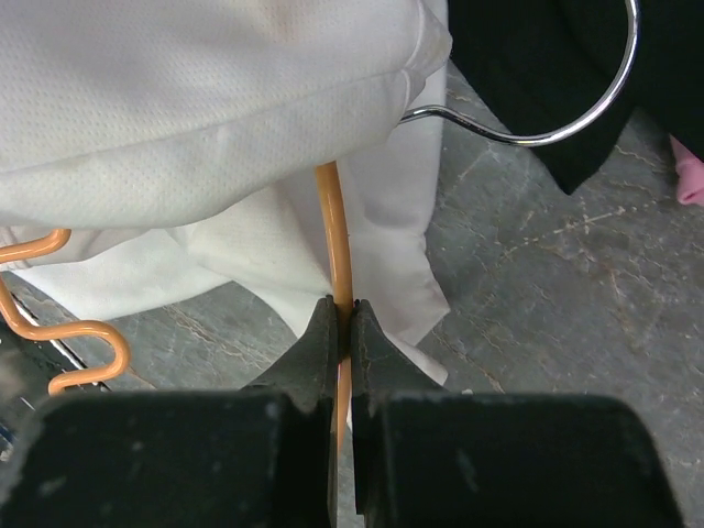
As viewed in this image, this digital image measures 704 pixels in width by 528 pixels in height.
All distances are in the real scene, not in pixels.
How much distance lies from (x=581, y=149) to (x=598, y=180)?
0.081 ft

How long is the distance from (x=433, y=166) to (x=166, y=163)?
0.502 feet

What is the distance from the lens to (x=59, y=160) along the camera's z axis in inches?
3.45

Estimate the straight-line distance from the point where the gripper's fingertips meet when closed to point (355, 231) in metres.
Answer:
0.07

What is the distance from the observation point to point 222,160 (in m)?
0.09

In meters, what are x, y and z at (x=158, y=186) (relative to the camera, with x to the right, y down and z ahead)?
(-0.041, -0.017, 0.090)

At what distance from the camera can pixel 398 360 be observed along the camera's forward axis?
0.304ft

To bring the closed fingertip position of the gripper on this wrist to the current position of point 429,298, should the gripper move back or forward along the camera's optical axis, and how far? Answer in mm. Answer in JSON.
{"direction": "forward", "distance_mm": 75}

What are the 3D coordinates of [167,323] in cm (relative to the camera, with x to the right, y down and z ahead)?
(-10.2, 3.2, 23.7)

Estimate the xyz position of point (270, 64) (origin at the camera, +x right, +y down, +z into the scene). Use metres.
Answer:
(-0.019, -0.046, 0.097)

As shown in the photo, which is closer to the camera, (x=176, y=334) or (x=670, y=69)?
(x=670, y=69)

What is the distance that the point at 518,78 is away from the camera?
213 millimetres

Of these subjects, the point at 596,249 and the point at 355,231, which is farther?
the point at 596,249

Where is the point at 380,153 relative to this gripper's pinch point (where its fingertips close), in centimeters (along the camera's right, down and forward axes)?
(1.6, -7.2, 6.2)

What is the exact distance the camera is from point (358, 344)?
0.10 metres

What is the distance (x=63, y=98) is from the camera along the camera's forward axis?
0.286ft

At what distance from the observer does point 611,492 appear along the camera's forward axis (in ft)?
0.10

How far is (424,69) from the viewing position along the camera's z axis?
112 millimetres

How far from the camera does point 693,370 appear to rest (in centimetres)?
24.3

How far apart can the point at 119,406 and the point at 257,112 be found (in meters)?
0.07

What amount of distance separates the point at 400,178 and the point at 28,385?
237mm

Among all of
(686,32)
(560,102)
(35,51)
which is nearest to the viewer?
(35,51)

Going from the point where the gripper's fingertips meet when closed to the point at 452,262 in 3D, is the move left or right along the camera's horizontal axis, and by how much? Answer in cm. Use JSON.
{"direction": "right", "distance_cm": 5.7}

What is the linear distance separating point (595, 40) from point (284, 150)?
0.579ft

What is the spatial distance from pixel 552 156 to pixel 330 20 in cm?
15.8

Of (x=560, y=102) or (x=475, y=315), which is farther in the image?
(x=475, y=315)

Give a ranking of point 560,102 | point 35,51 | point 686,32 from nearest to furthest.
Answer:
1. point 35,51
2. point 686,32
3. point 560,102
